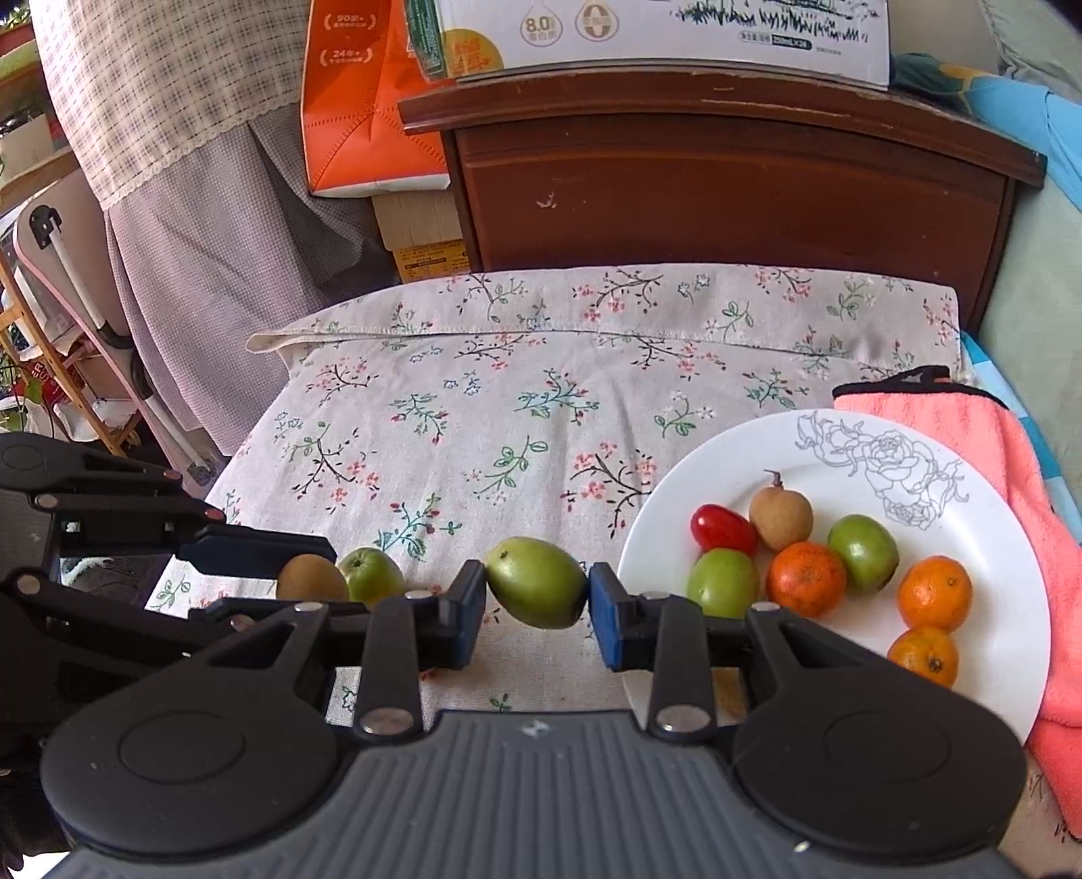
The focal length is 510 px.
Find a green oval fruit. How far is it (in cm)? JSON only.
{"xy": [539, 584], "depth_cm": 13.0}
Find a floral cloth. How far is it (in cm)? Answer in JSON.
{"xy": [441, 419], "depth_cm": 29.0}
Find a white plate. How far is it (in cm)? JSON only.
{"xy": [877, 468], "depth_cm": 20.3}
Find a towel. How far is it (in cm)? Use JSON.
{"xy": [967, 431], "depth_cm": 19.4}
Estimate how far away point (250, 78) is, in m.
0.340
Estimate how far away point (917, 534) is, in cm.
17.9
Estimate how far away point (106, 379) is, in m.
0.624
